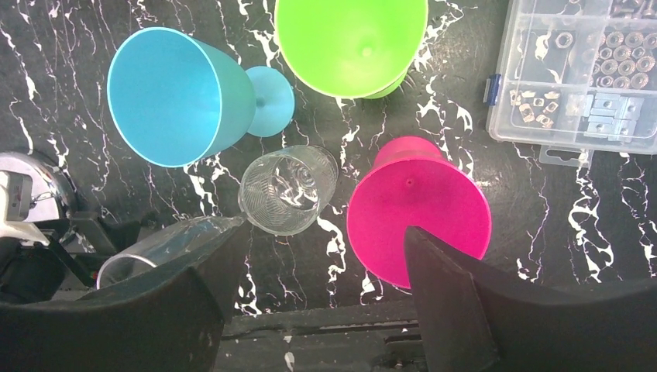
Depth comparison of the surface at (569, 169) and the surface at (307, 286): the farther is the surface at (307, 286).
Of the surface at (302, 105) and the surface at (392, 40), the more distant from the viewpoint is the surface at (302, 105).
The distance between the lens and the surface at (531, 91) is 29 centimeters.
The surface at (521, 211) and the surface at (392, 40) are 25 centimeters apart.
